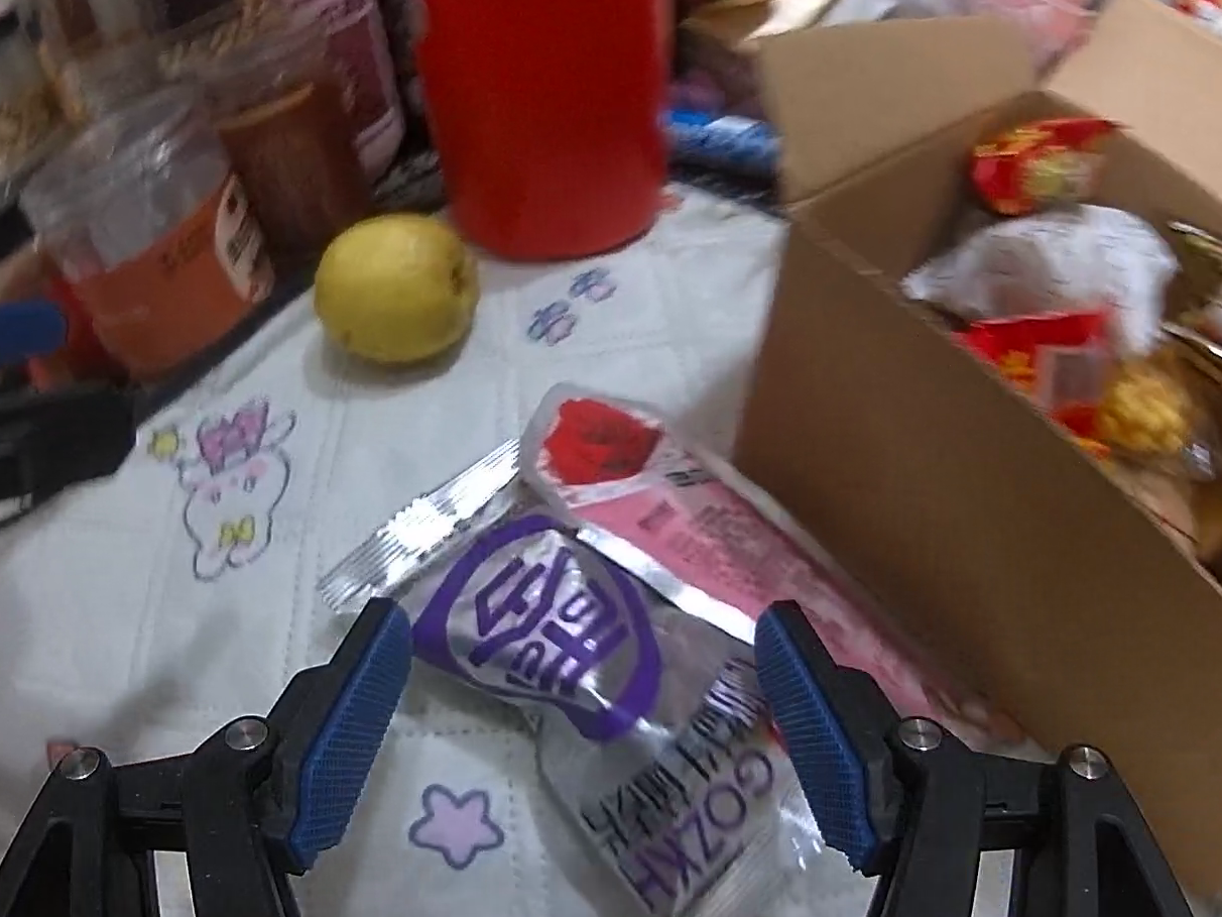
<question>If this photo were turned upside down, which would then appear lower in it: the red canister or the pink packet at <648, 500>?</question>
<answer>the red canister</answer>
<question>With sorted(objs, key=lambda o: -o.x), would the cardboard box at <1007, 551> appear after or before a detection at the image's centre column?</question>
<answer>before</answer>
